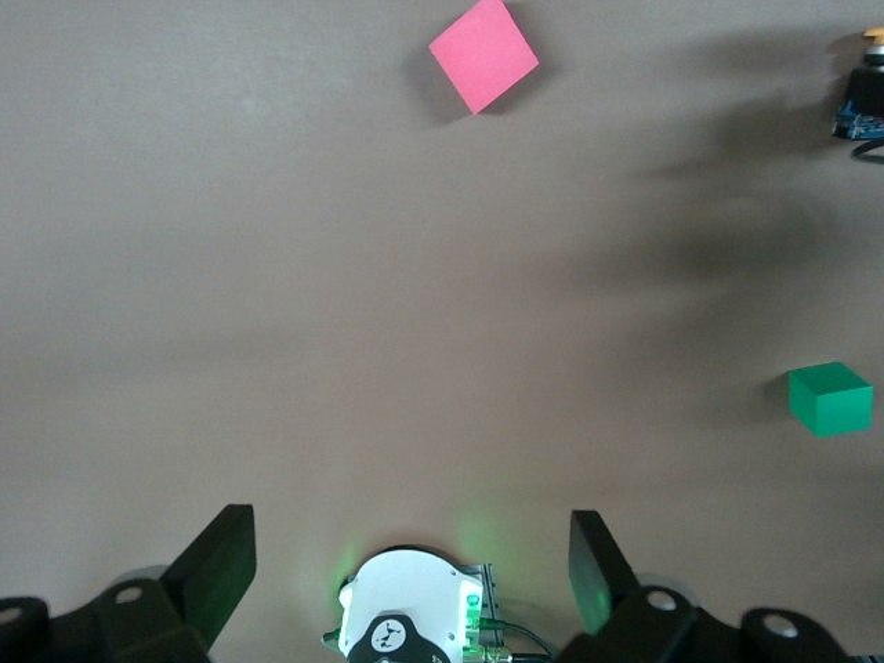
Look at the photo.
Input: Lining up with the pink cube at (x=484, y=51) — what's the left/right and up/down move for the gripper? Answer in a sentence.
Output: You point straight at the pink cube at (x=484, y=51) after moving 3.7 cm right and 25.0 cm up.
Input: What's the approach-axis offset to the pink cube at (x=484, y=51) from the fingertips? Answer in a sentence.
Output: Along where the gripper points, the separation between its tips and the pink cube at (x=484, y=51) is 24.7 cm.
